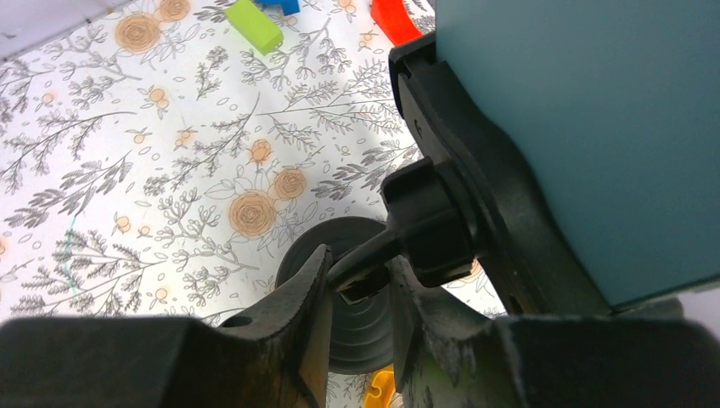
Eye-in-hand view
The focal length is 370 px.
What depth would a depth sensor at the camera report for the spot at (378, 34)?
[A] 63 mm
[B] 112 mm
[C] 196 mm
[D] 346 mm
D
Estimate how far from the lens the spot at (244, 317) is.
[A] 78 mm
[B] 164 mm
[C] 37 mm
A
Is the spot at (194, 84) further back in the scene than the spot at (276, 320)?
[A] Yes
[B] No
A
